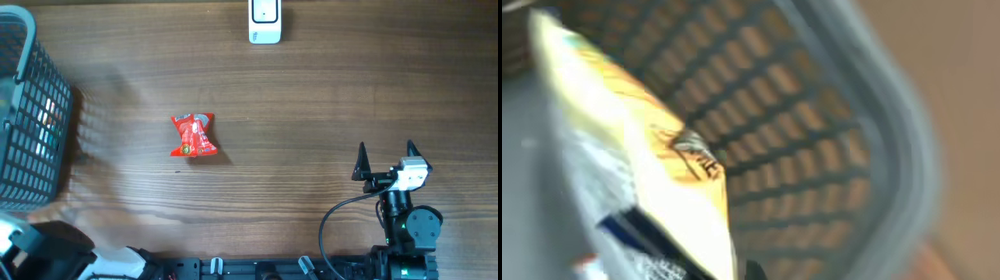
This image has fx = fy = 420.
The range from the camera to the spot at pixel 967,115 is 532 millimetres.
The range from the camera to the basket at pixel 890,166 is 275 millimetres.
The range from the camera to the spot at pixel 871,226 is 248 millimetres.
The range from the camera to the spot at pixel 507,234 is 344 millimetres.
